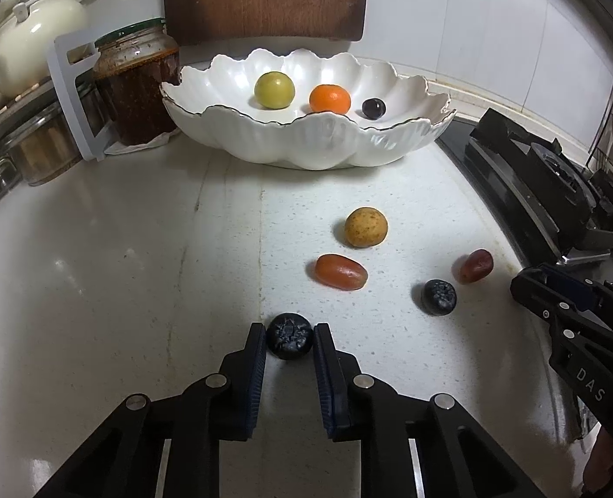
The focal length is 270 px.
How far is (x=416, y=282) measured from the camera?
0.154 metres

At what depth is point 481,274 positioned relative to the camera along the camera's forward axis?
0.150 m

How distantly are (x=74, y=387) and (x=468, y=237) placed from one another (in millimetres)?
288

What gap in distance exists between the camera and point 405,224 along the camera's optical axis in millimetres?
185

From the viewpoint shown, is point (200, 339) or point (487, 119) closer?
point (200, 339)

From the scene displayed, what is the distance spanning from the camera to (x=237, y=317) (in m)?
0.133

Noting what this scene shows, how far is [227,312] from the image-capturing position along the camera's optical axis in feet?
0.443

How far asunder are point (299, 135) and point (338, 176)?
0.076m

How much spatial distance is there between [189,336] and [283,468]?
81mm

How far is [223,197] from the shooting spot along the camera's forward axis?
0.635 ft

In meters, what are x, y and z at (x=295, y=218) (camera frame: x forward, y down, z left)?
(0.182, -0.021, 0.007)

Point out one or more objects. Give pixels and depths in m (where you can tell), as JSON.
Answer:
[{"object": "green fruit", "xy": [274, 90], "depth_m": 0.262}, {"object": "cream teapot", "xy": [37, 40]}, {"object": "wooden board", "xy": [266, 1]}, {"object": "dark red oval fruit", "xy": [476, 265], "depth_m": 0.150}, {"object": "blueberry", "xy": [289, 336], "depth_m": 0.115}, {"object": "dark grape", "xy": [373, 109], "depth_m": 0.271}]

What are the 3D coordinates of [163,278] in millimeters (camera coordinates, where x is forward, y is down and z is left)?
(145, 17, 86)

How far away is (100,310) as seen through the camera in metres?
0.126

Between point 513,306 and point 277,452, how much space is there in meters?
0.176

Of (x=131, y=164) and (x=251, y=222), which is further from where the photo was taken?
(x=131, y=164)

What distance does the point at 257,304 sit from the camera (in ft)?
0.457

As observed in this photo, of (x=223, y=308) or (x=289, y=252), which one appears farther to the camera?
(x=289, y=252)
